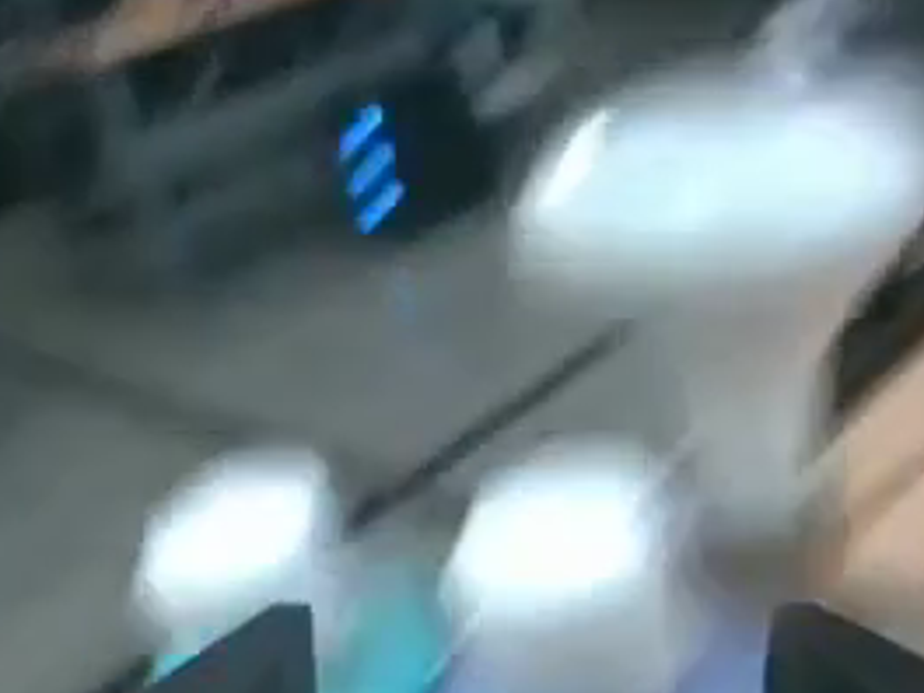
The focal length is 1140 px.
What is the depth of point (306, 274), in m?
3.587
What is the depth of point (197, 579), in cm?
15.3
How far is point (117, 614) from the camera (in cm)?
211.4
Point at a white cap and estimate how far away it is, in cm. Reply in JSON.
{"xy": [565, 589], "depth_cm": 13.0}
